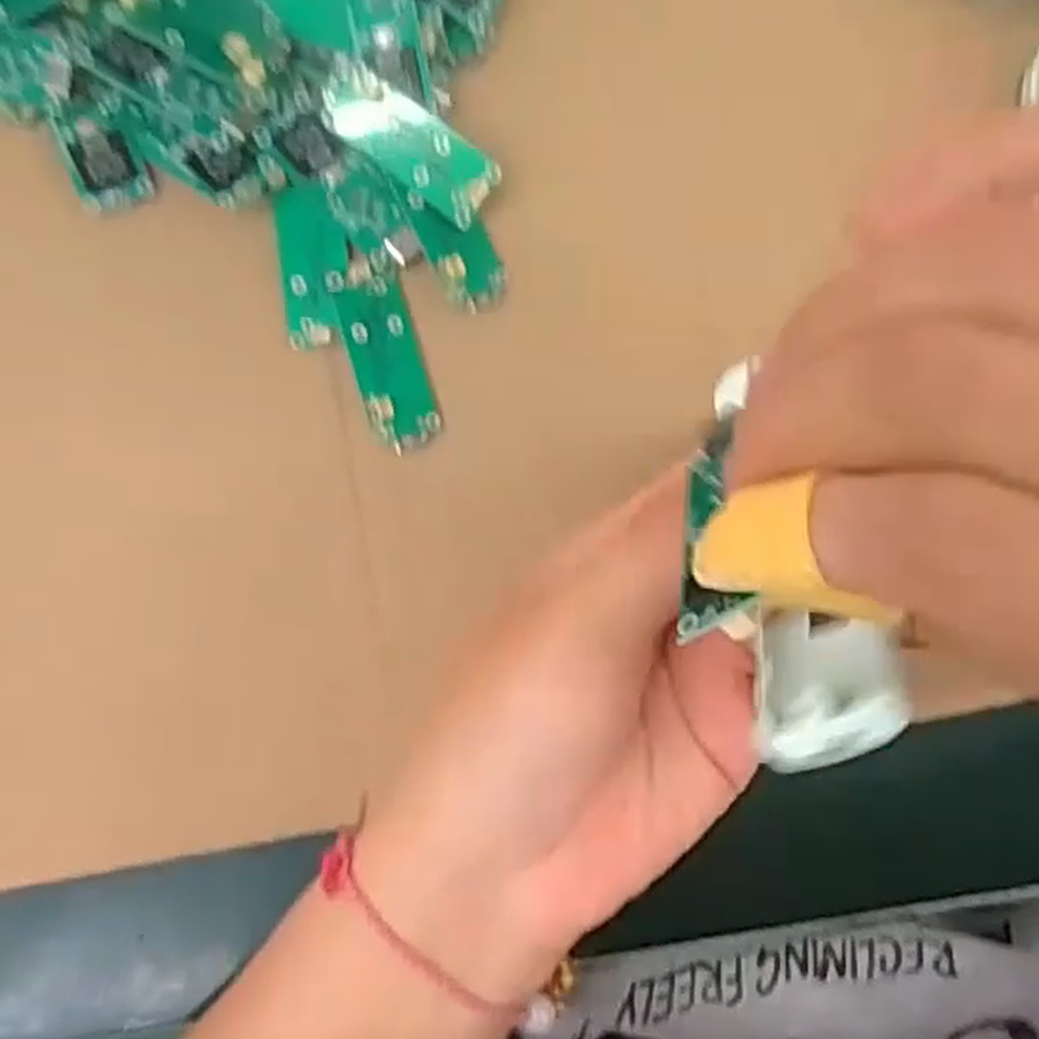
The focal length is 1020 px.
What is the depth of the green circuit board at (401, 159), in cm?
27.1
